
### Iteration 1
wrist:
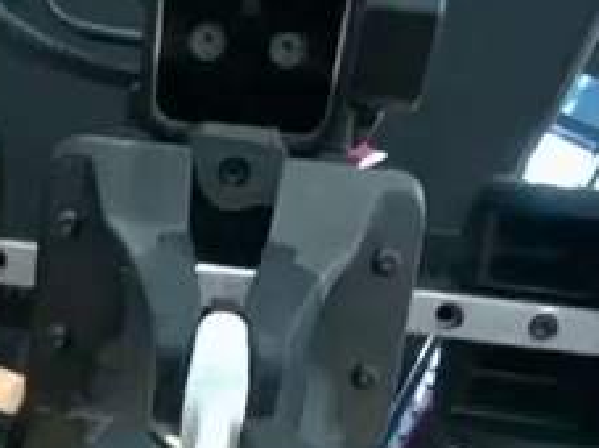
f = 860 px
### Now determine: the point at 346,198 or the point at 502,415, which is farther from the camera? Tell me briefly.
The point at 502,415, I'd say.

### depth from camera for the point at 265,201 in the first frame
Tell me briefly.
19.9 centimetres.

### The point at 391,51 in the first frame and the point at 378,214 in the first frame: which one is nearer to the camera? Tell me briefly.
Closer: the point at 378,214 in the first frame


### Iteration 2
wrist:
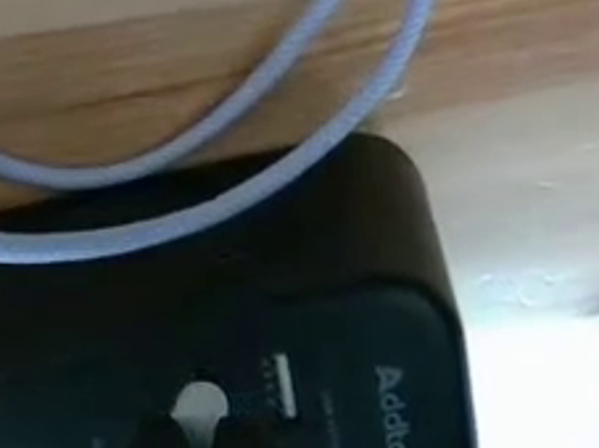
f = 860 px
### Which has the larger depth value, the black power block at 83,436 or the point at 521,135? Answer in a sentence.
I think the point at 521,135.

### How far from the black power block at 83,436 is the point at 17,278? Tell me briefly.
Somewhere around 2.9 centimetres.

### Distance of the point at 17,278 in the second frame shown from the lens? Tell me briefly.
Estimated at 13.9 centimetres.

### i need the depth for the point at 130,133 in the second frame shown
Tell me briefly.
16.6 centimetres from the camera.

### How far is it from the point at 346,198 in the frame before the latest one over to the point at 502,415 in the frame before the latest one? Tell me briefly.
Looks like 6.9 centimetres.

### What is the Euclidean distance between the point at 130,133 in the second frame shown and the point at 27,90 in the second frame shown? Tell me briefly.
Roughly 2.2 centimetres in a straight line.

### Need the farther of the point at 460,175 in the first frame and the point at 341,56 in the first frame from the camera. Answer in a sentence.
The farther one is the point at 460,175 in the first frame.

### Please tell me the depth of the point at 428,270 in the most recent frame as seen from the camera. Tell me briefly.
Estimated at 15.3 centimetres.

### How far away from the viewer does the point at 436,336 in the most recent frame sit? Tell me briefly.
Somewhere near 14.7 centimetres.

